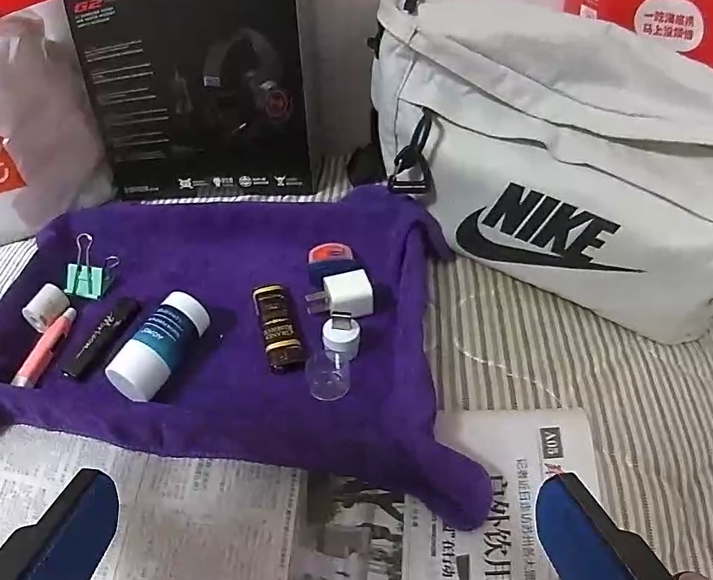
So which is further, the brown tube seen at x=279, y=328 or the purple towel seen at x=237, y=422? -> The brown tube.
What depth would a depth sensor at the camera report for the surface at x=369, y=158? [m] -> 0.489m.
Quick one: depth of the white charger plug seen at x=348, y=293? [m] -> 0.337m.
